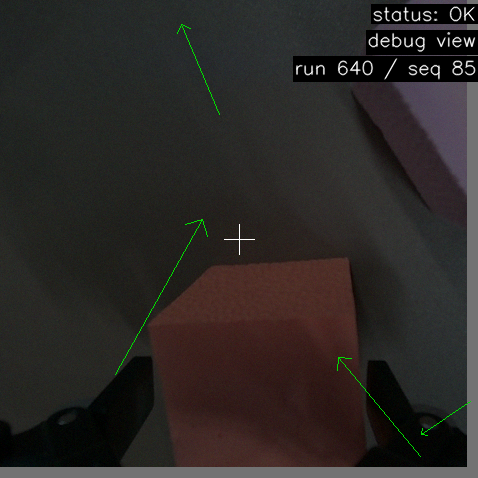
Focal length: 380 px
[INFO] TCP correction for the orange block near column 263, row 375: 0.5 centimetres right and 2.9 centimetres up
